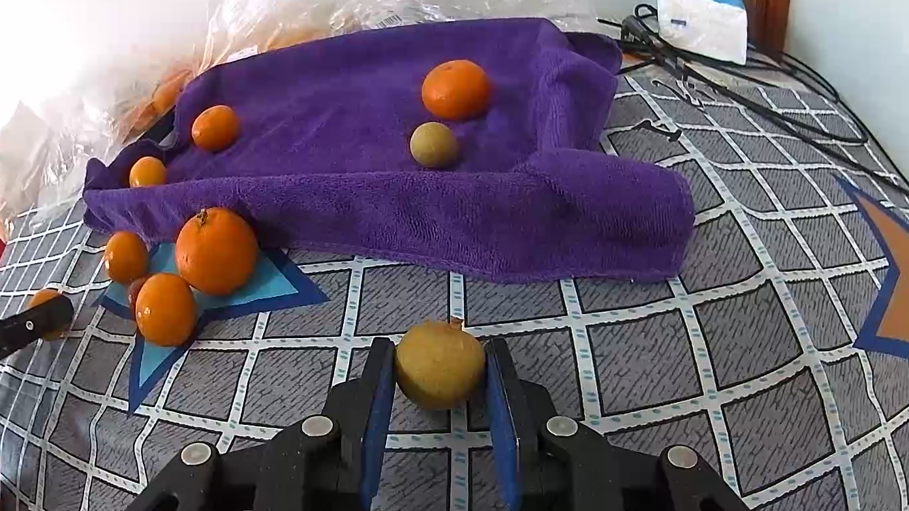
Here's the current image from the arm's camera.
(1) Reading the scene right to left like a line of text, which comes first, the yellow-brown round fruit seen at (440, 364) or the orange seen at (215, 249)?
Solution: the yellow-brown round fruit
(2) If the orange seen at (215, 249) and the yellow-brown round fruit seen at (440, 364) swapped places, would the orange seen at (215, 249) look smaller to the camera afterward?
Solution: no
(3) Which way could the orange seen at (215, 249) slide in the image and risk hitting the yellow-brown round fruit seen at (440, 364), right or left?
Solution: right
